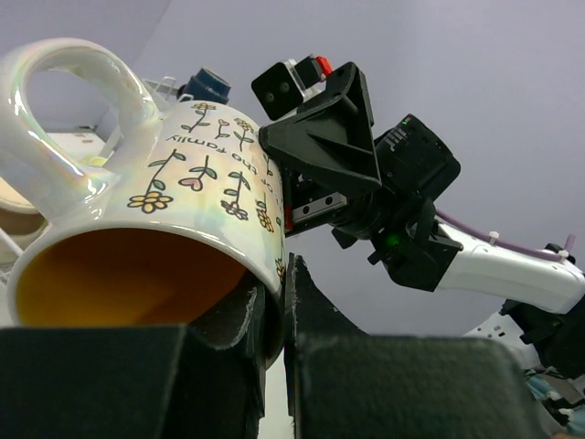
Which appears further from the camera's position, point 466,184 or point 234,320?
point 466,184

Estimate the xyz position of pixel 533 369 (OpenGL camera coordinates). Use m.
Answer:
(0.288, -0.180, -0.431)

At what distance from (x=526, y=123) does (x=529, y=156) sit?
0.199 ft

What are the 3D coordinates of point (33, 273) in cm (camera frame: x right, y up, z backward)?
(-8.6, -1.6, -11.4)

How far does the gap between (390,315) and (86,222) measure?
776 mm

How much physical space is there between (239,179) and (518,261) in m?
0.355

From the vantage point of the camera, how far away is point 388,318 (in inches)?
31.57

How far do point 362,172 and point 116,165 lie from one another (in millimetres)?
139

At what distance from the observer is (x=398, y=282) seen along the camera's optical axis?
349 mm

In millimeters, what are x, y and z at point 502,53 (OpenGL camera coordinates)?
(366, 303, -633)

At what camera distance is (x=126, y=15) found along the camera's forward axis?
2.214 feet

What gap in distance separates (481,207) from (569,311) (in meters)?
0.326

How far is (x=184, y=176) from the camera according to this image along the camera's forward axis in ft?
0.401

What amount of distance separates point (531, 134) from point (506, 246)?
373 millimetres

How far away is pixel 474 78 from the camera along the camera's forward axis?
0.652m

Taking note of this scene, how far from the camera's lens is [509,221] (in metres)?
0.690

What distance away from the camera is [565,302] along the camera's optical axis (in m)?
0.396

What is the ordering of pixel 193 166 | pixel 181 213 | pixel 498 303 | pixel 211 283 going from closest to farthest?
pixel 181 213, pixel 193 166, pixel 211 283, pixel 498 303

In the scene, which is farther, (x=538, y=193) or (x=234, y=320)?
(x=538, y=193)

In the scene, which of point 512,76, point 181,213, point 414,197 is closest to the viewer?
point 181,213

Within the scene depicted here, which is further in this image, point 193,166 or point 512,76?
point 512,76

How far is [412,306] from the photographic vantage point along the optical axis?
2.573 ft

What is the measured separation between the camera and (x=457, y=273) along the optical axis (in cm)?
35.9
